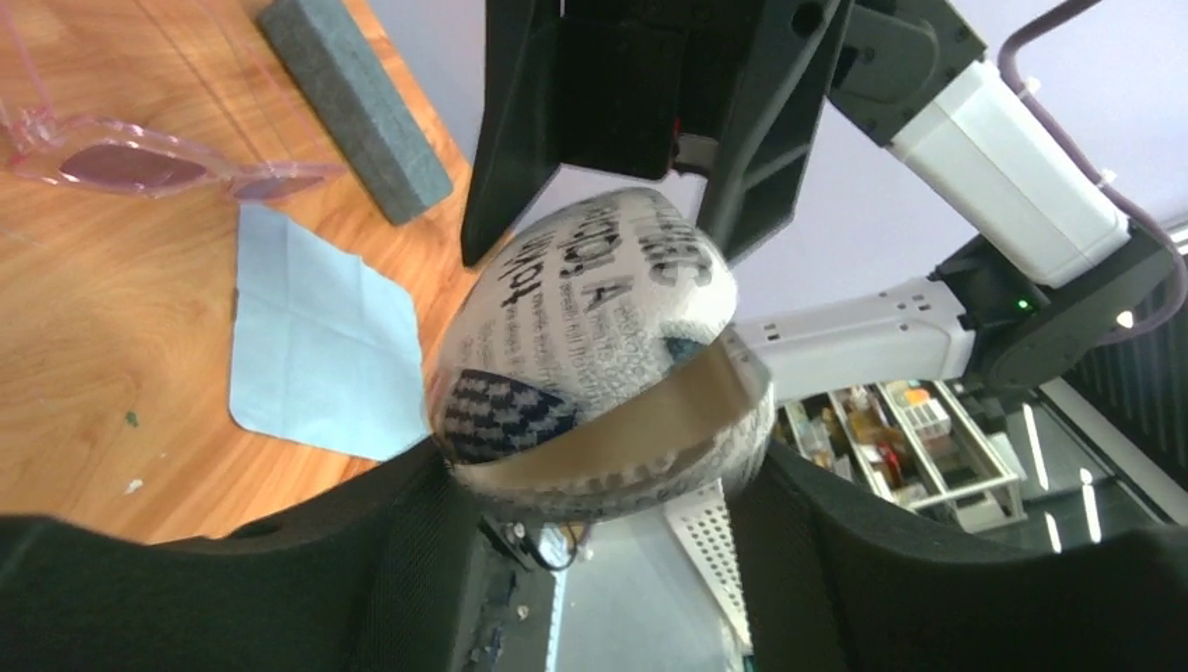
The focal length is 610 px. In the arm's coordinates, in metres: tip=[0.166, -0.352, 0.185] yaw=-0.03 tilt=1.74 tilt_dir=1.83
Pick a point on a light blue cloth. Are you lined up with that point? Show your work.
Light blue cloth: pixel (328, 385)
Spot straight below the gripper: (132, 626)
Gap right in the image: about 0.005 m
Gap up in the image: about 0.142 m
Image right, in the arm's axes = (cos(yaw), sin(yaw)) = (cos(-0.03), sin(-0.03)) = (1.000, -0.030)
Image up, in the arm's axes = (-sin(yaw), cos(yaw)) = (0.030, 1.000)
Move = gap right * image right + gap up * image up = 0.005 * (1.000, -0.030) + 0.142 * (0.030, 1.000) = (0.009, 0.142) m
New position = tip + move = (0.166, -0.352) + (0.009, 0.142) = (0.175, -0.210) m
Length of the move = sqrt(0.009^2 + 0.142^2) = 0.142 m
Lined up (within 0.02 m)? 0.142 >= 0.02, so no
